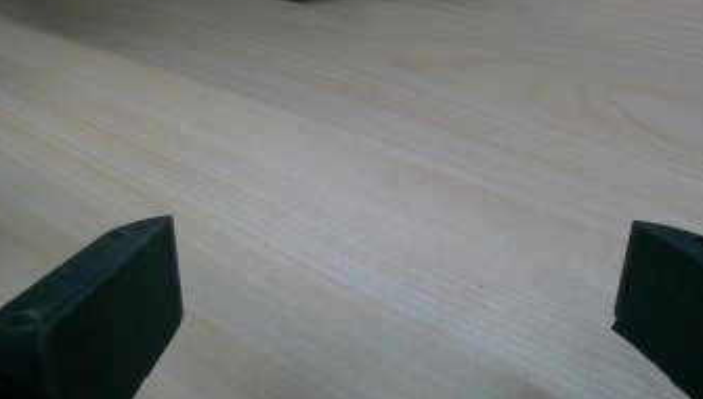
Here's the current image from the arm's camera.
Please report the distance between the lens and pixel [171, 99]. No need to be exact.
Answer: 203 mm.
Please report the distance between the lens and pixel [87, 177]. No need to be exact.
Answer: 173 mm.
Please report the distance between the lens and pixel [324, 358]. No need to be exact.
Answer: 121 mm.
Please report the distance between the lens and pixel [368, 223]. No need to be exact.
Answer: 150 mm.
